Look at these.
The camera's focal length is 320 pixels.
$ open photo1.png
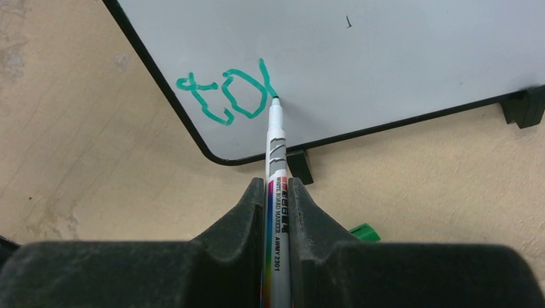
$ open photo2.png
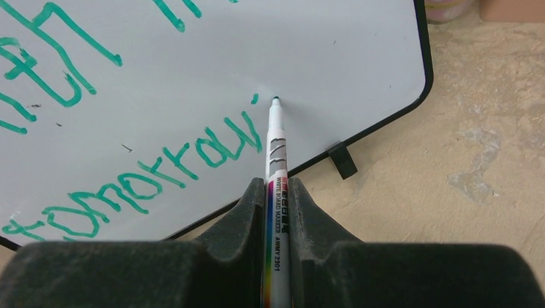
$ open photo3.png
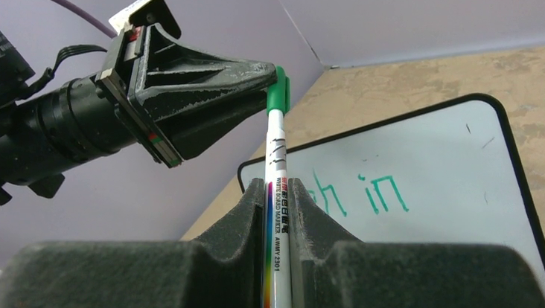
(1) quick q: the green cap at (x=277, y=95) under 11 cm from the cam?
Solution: no
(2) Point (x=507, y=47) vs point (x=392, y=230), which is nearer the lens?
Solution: Point (x=392, y=230) is closer.
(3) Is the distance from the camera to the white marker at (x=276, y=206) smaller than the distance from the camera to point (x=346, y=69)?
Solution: yes
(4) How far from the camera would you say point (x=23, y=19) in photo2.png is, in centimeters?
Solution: The depth is 14.1 cm.
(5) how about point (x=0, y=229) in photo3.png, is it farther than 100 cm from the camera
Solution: no
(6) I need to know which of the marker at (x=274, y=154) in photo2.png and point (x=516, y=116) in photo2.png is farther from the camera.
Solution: Probably point (x=516, y=116) in photo2.png.
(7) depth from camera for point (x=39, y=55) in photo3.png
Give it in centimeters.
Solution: 61.8 cm.
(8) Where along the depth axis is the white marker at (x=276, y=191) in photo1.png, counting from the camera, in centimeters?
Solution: 13.3 cm from the camera.
